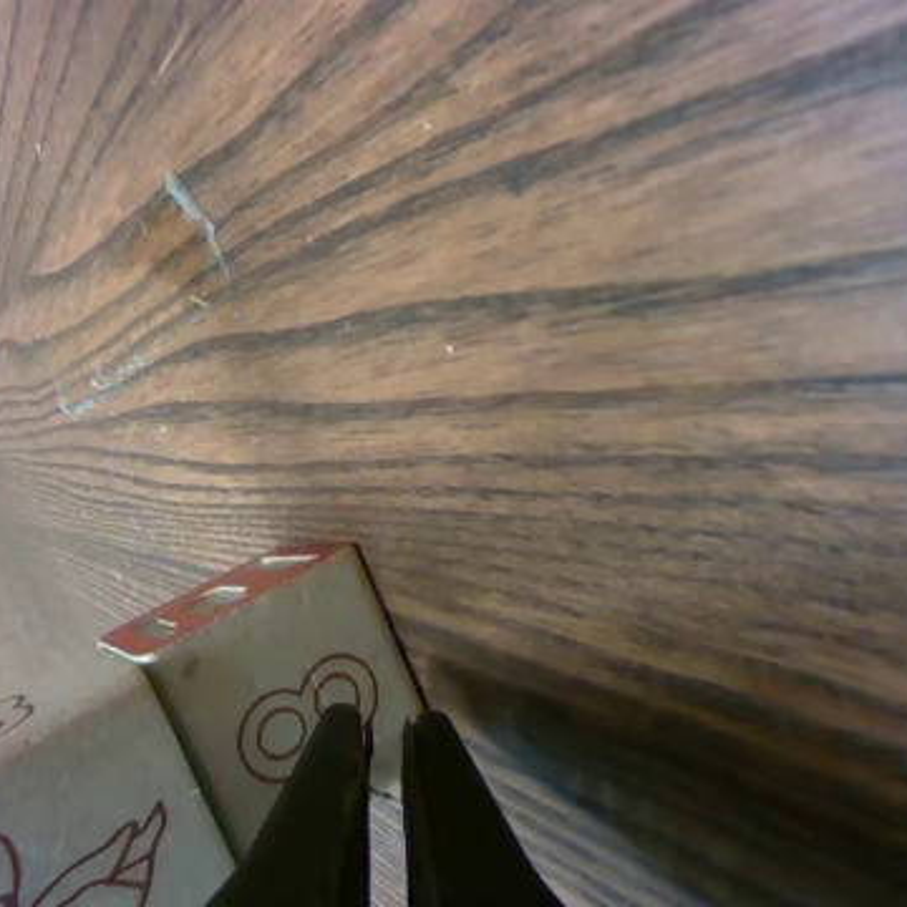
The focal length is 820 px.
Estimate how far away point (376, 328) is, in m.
0.08
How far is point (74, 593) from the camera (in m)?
0.33
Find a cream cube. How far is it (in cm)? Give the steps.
Pixel: (268, 646)
Edge pixels: (182, 739), (396, 643)
Span in pixels = √((396 - 182)² + (739 - 643)²) = 235 px
True span ≈ 2.8 cm
Distance = focal length × true span / span in pixels = 820 × 2.8 / 235 = 9.8 cm
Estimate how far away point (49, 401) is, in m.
0.23
